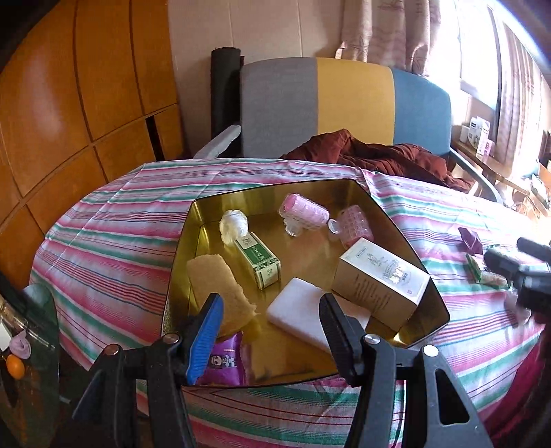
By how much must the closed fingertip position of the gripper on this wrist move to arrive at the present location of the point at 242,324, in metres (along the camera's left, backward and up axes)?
(0.028, -0.064, -0.046)

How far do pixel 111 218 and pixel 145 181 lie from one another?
175 mm

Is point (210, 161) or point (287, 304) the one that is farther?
point (210, 161)

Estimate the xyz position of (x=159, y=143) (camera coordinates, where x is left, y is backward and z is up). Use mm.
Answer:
(627, -987, 548)

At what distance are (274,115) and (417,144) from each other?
730 millimetres

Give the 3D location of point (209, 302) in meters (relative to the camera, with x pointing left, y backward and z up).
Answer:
(0.032, -0.107, -0.033)

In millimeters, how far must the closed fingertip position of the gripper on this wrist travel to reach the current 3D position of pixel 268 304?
114

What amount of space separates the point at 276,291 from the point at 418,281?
164 millimetres

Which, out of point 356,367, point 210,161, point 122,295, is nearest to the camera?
point 356,367

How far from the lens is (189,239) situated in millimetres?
287

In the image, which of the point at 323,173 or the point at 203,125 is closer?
the point at 323,173

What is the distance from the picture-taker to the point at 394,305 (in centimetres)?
17.3

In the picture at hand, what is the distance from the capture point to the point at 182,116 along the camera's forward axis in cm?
117.8

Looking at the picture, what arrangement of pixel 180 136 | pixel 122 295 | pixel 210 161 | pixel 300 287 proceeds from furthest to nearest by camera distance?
pixel 180 136 > pixel 210 161 > pixel 122 295 > pixel 300 287

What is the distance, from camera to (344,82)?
2.409 ft

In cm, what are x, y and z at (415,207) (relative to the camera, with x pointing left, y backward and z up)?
(-29.9, -35.9, 6.9)

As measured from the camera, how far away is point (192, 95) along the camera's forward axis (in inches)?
42.42

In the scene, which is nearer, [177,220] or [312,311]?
[312,311]

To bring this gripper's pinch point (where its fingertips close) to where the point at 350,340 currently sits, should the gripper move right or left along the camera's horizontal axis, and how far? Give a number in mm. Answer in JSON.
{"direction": "right", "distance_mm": 33}

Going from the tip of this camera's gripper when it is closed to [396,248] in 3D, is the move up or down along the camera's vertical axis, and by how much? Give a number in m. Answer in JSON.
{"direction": "up", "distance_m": 0.025}

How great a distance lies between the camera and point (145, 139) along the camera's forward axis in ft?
2.911

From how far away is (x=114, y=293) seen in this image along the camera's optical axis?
0.842 ft

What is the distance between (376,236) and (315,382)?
20.9cm

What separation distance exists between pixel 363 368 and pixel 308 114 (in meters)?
1.026

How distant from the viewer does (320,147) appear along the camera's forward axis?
1.912ft

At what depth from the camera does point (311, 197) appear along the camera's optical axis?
0.350 metres

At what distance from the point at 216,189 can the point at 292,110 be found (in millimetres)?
685
